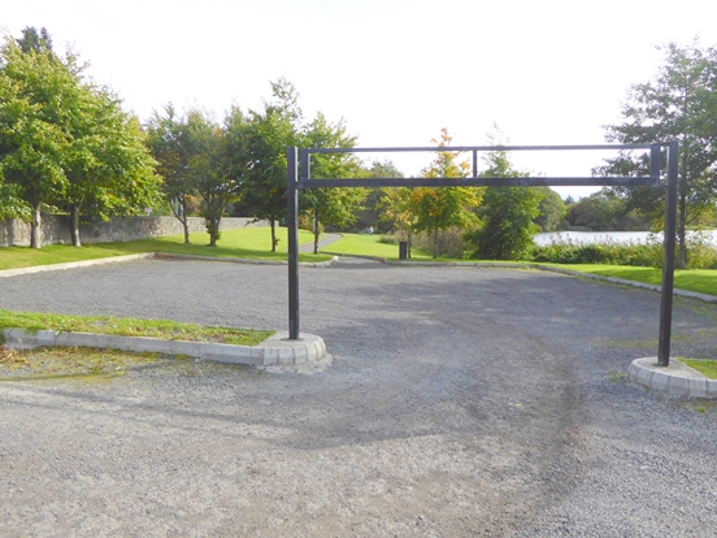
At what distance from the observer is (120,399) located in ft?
16.6

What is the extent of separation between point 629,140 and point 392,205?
502 inches

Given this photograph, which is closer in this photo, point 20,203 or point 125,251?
point 20,203

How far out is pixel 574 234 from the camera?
108ft

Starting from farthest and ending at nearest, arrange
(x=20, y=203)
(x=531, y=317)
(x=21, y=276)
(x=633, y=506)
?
(x=20, y=203) > (x=21, y=276) > (x=531, y=317) > (x=633, y=506)

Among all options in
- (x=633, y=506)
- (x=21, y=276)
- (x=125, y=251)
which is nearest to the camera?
(x=633, y=506)

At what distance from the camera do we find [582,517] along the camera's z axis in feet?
10.1

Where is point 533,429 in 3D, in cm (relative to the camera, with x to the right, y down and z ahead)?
(148, 136, 448)

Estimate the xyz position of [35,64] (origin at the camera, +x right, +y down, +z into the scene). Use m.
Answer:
(-12.43, -7.88, 20.69)

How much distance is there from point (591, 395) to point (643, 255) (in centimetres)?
2421

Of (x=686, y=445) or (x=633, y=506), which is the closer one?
(x=633, y=506)

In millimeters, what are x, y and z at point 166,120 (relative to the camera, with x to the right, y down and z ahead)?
(-10305, -7996, 28804)

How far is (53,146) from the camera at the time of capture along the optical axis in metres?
19.1

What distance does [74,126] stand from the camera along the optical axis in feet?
69.3

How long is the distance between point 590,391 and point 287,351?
11.0 feet

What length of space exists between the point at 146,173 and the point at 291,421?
2203 cm

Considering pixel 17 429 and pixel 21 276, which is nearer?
pixel 17 429

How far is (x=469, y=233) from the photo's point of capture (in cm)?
3150

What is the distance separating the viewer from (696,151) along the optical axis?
59.4ft

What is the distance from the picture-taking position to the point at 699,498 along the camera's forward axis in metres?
3.30

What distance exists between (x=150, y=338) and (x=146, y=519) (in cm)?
402

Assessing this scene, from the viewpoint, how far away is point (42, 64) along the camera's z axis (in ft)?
67.9

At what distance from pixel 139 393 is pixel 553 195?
48.4 m
